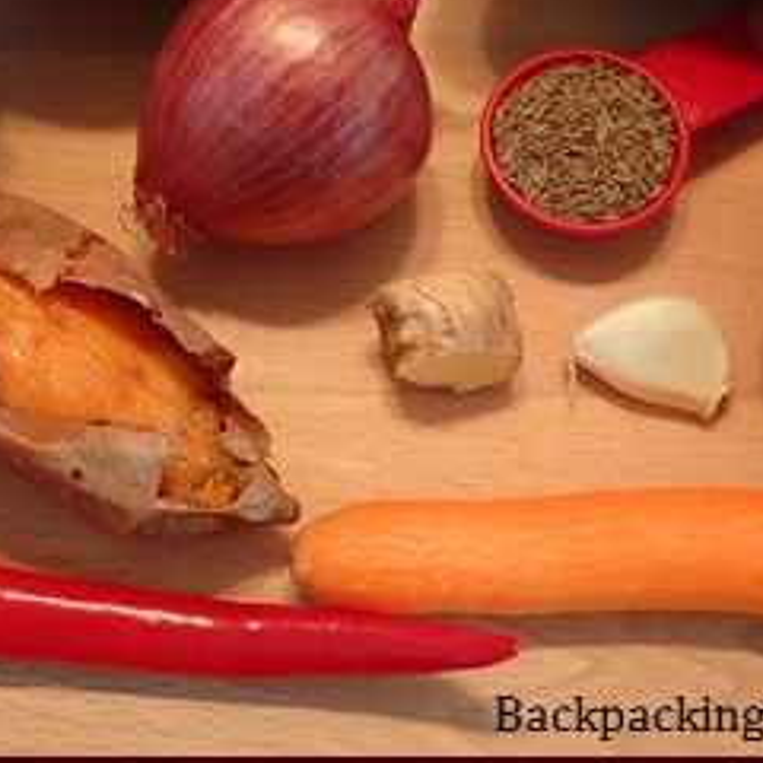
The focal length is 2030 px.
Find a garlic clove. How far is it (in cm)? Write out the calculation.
Location: (659, 354)
Edge pixels: (577, 335), (732, 370)
Span in pixels = √((732 - 577)² + (370 - 335)²) = 159 px
Physical span ≈ 3.4 cm
Depth = focal length · physical span / span in pixels = 2030 · 3.4 / 159 = 43.4 cm
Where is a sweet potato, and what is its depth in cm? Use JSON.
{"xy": [61, 370], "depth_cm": 39.9}
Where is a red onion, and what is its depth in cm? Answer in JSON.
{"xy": [284, 106], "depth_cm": 42.0}
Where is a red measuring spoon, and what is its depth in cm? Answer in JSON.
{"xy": [713, 77], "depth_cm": 45.7}
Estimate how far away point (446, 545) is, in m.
0.410
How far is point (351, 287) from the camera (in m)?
0.450
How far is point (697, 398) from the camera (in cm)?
42.6
